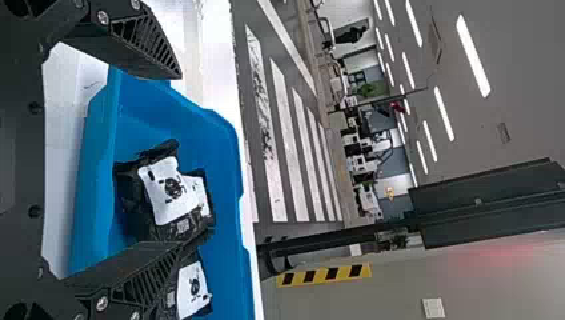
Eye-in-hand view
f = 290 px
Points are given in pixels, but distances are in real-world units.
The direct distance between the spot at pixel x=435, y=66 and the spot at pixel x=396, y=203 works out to 3.7 metres.
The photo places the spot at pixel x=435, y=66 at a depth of 5.7 metres.
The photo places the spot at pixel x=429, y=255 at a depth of 2.1 metres.
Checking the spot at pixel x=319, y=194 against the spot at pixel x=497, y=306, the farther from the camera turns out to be the spot at pixel x=319, y=194.
